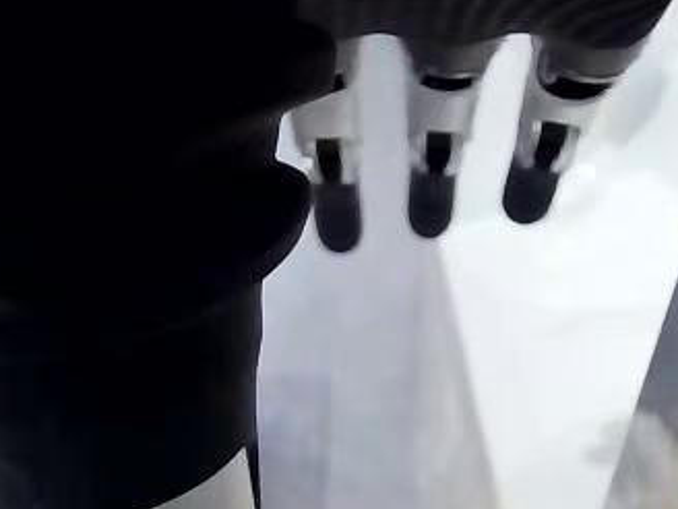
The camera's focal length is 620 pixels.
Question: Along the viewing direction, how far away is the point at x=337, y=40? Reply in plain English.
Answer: The distance from the camera to the point at x=337, y=40 is 9.0 cm.

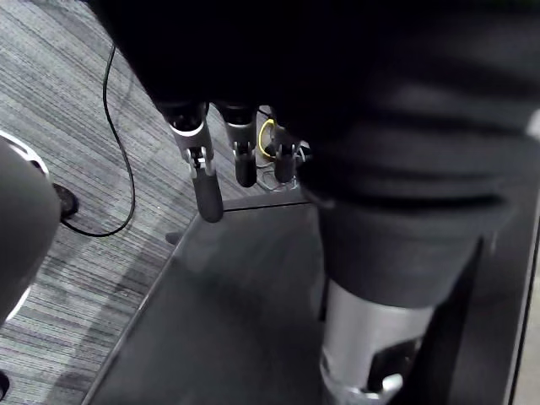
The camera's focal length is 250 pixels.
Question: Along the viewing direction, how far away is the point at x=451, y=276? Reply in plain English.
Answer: The distance from the camera to the point at x=451, y=276 is 6.8 cm.

